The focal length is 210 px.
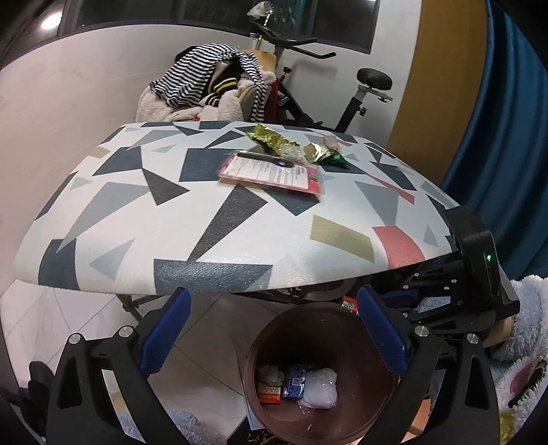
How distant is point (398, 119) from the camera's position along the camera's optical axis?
0.65 m

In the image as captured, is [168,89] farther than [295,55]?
No

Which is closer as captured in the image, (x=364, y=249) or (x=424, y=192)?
(x=364, y=249)

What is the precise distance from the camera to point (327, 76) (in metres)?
1.15

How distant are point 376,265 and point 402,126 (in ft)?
2.40

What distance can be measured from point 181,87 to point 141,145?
0.56 metres

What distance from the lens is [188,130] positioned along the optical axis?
1.640ft

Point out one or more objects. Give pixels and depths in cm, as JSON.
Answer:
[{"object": "green-gold wrapper", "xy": [325, 154], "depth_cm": 41.4}, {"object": "patterned table", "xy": [171, 240], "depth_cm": 21.1}, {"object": "white tissue wad", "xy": [271, 373], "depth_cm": 40.7}, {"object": "blue packet", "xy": [296, 380], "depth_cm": 38.3}, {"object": "brown bin", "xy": [308, 335], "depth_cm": 41.6}, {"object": "pink-edged card pack", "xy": [274, 175], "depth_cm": 32.4}]

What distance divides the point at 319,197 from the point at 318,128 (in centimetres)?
83.1

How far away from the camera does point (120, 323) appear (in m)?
0.53

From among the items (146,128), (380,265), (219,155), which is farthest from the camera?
(146,128)

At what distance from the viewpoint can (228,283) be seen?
0.19m

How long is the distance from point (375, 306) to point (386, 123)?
144.0cm

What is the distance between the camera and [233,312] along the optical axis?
66.1cm

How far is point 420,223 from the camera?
31.7 cm

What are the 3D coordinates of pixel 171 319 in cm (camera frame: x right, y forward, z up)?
(-4.8, 8.5, -4.3)

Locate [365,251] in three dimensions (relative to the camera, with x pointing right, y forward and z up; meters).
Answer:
(0.116, 0.245, -0.029)

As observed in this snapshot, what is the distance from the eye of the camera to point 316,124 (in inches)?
38.27
